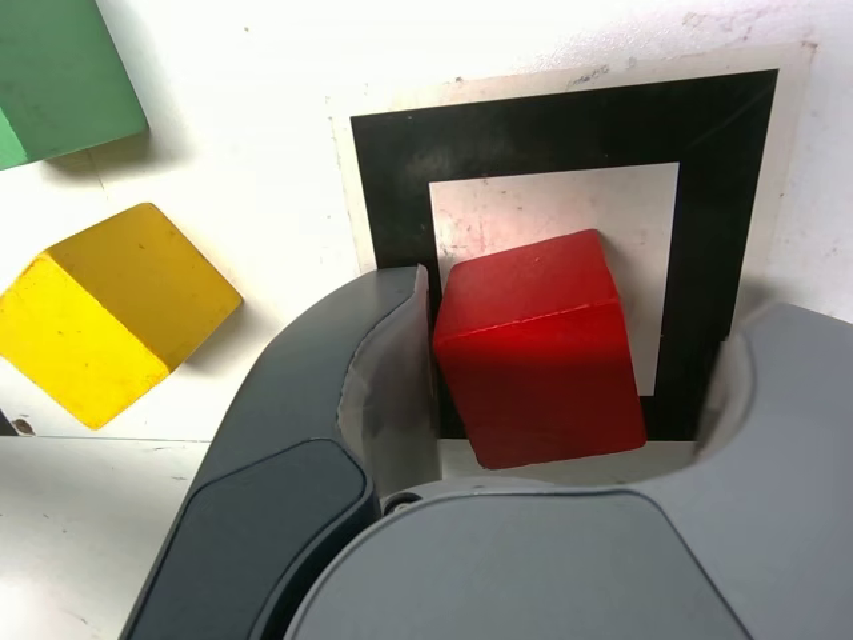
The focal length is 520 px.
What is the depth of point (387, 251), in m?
0.149
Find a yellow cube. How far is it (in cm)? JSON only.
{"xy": [113, 306], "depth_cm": 12.6}
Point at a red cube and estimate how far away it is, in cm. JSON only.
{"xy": [531, 339], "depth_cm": 11.1}
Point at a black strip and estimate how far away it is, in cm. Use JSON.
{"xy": [700, 123], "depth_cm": 12.0}
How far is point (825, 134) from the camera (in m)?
0.117
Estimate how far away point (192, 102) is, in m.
0.136
